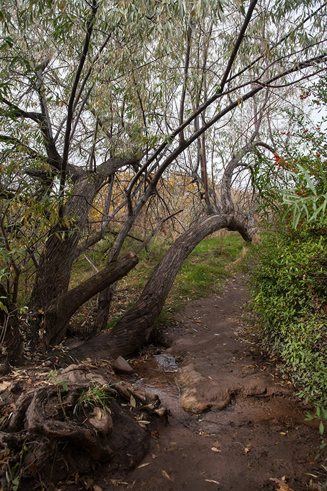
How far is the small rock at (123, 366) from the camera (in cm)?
406.6
